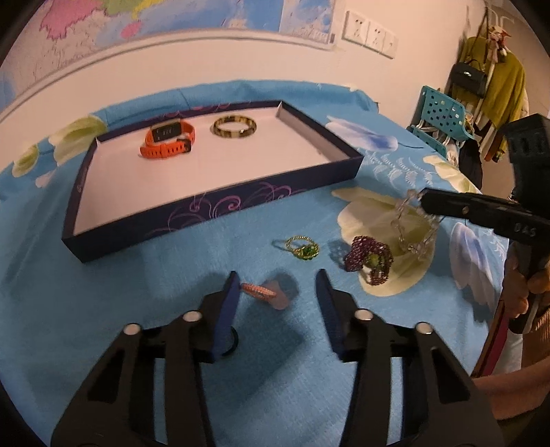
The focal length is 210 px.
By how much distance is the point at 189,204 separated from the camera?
0.467ft

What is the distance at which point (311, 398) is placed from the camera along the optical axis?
0.090m

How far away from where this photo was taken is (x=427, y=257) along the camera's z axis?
6.73 inches

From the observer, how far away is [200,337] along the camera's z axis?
0.065 m

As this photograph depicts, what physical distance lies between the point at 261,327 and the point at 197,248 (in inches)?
2.87

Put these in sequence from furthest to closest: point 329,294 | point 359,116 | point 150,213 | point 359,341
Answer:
point 359,116
point 150,213
point 329,294
point 359,341

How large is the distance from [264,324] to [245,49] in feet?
1.408

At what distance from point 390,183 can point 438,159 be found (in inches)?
9.76

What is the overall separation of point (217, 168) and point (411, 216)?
22.2cm

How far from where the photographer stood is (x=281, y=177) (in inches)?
6.75

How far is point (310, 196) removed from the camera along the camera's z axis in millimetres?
202

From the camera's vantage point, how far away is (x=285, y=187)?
18.4cm

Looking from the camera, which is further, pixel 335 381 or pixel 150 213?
pixel 150 213

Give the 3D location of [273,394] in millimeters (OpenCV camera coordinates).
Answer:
(-2, 98, 90)

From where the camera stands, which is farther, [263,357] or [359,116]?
[359,116]

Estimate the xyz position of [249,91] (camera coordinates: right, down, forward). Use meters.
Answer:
(-0.053, -0.250, 0.350)

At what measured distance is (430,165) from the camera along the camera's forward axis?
0.317m

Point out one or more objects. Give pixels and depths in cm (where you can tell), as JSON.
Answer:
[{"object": "clear bead bracelet", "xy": [412, 228]}, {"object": "gold-green ring", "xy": [303, 247]}, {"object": "pink ring", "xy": [261, 292]}, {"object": "black ring", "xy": [230, 344]}, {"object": "teal chair", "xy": [437, 120], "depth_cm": 65.3}, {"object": "gold bangle", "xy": [234, 126]}]
